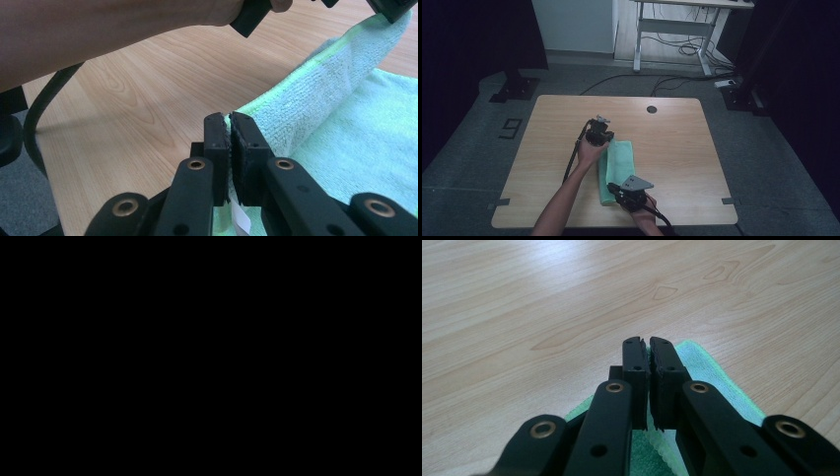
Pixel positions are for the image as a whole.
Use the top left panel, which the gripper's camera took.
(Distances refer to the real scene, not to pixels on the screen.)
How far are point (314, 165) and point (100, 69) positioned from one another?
0.297 metres

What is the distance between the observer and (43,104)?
0.690 feet

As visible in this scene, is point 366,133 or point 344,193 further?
point 366,133

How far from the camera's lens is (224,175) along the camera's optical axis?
3.05 inches

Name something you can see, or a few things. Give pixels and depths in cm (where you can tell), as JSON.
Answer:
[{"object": "towel", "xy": [378, 152], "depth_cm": 16.9}, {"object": "black cable", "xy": [36, 109]}]

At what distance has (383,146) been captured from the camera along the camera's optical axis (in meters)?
0.172

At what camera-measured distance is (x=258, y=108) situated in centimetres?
11.9

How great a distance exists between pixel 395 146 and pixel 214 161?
0.579ft

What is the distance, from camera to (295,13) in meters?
0.387

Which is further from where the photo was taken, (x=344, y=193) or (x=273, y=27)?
(x=273, y=27)

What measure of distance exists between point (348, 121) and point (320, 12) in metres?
0.279

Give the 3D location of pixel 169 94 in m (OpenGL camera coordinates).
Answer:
(-0.046, 0.027, -0.249)

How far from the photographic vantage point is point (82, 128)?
222mm

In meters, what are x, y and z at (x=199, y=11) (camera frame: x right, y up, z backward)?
(-0.006, 0.076, -0.152)

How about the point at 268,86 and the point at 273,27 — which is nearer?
the point at 268,86

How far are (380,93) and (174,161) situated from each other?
21.6 centimetres

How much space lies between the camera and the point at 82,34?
0.430ft

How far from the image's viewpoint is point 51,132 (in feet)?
0.730
